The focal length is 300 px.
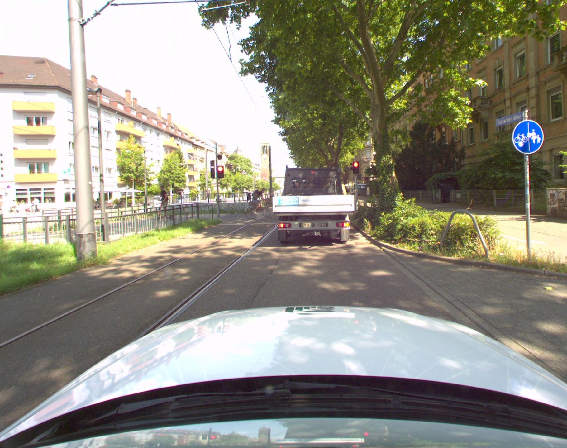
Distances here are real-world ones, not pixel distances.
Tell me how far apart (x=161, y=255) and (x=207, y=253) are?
3.62 ft

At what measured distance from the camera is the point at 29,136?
127 feet

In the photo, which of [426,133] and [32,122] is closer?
[426,133]

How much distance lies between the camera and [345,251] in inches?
295

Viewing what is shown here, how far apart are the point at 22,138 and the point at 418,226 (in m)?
48.2

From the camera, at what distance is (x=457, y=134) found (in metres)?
28.4

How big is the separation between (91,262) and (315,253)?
497 centimetres

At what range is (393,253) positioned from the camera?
694cm

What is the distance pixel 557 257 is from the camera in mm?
5396

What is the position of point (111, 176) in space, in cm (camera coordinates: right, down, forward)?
(-2708, -769, 4965)

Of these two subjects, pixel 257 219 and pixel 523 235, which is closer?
pixel 523 235

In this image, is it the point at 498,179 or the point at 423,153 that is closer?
the point at 498,179

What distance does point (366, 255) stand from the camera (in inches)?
274

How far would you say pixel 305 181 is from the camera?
395 inches

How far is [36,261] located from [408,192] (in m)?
27.8

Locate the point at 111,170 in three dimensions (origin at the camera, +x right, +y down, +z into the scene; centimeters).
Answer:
(-2712, -855, 4959)

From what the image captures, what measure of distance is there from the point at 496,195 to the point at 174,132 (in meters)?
71.9

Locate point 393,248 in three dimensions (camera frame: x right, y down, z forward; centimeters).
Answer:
(269, 57, 726)

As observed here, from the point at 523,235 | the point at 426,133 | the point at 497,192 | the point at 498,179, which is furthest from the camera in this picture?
the point at 426,133

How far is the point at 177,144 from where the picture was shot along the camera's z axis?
7039 centimetres

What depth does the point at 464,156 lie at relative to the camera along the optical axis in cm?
2463

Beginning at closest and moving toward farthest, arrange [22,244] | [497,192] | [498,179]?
[22,244]
[498,179]
[497,192]

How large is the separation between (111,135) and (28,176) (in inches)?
542
